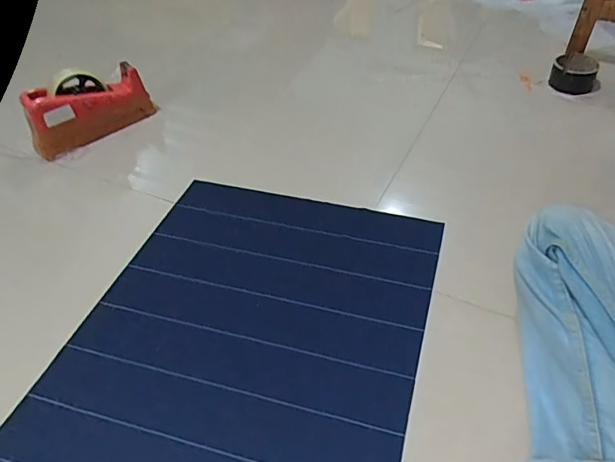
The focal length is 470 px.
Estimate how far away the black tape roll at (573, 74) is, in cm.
90.7
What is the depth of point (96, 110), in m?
0.821
